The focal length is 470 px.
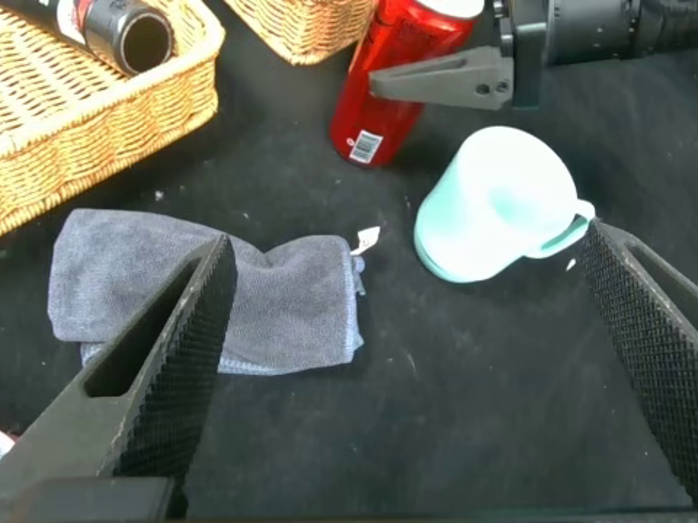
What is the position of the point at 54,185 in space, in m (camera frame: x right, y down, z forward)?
(-0.169, -0.044, 0.276)

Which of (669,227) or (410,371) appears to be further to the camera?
(669,227)

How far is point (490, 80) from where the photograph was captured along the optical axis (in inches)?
9.37

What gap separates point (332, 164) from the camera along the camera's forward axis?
1.164 feet

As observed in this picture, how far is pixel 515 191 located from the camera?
0.281 metres

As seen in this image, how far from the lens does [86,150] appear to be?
27.4 centimetres

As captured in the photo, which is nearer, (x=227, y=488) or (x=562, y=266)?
(x=227, y=488)

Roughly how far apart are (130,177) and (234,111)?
92 mm

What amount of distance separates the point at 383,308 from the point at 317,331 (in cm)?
7.2

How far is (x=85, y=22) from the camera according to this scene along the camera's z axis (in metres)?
0.295

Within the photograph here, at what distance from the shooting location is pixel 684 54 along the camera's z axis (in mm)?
548

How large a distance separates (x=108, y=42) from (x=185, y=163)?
83mm

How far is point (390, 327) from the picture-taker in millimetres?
316

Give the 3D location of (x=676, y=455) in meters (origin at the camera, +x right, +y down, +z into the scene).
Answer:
(0.063, 0.037, 0.086)

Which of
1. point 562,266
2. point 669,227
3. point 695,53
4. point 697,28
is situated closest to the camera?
point 697,28

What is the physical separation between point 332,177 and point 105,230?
0.158 metres

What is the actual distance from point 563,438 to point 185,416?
302 millimetres

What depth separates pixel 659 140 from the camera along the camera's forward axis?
47.2 cm

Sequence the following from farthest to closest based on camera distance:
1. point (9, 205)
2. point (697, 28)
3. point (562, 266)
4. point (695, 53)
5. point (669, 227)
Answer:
point (695, 53) → point (669, 227) → point (562, 266) → point (9, 205) → point (697, 28)

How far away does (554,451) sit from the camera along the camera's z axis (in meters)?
0.309

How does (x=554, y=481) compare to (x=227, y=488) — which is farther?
(x=554, y=481)

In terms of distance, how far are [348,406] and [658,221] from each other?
0.345 m

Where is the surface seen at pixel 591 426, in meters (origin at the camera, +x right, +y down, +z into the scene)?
(0.172, 0.117, 0.324)
